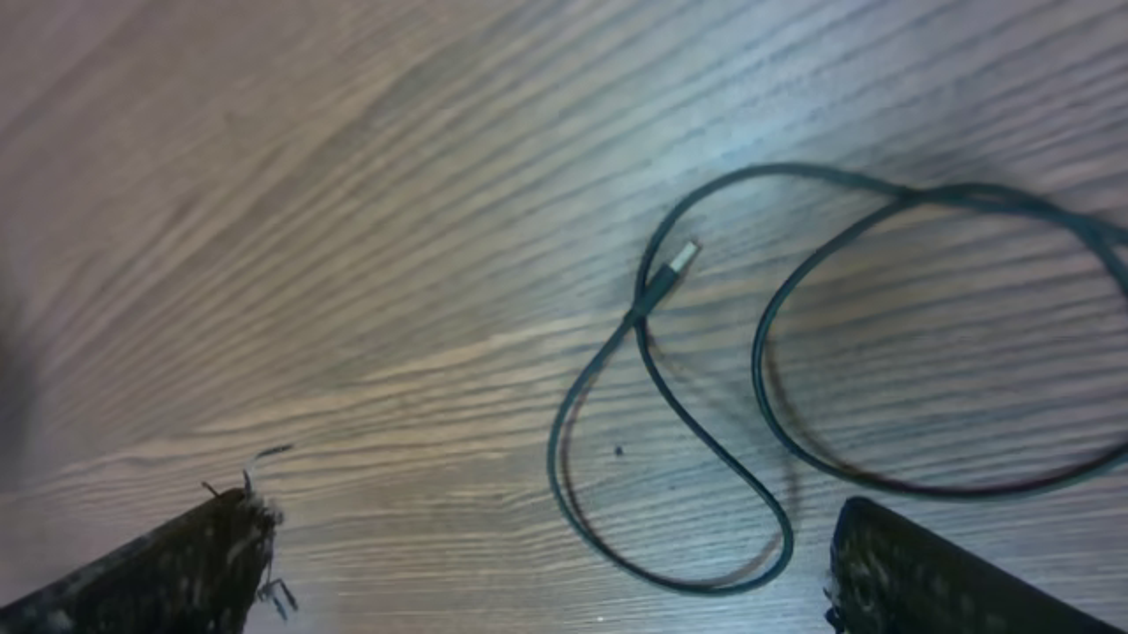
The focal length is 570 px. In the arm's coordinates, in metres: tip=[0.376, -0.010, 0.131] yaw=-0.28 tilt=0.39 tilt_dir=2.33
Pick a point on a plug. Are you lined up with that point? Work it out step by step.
Plug: at (679, 265)
Going straight down, the gripper lands at: (682, 326)
Gap right in the picture ≈ 0.000 m
Gap up in the picture ≈ 0.026 m
Picture right, in the arm's axes = (cos(yaw), sin(yaw)) = (cos(-0.28), sin(-0.28)) = (0.961, -0.276)
Picture up, in the arm's axes = (-sin(yaw), cos(yaw)) = (0.276, 0.961)
Move = gap right * picture right + gap up * picture up = 0.000 * (0.961, -0.276) + 0.026 * (0.276, 0.961) = (0.007, 0.025) m
New position = tip + move = (0.376, -0.010) + (0.007, 0.025) = (0.383, 0.015) m
Distance to move = sqrt(0.007^2 + 0.025^2) = 0.026 m
Lined up (within 0.02 m)? 0.026 >= 0.02, so no
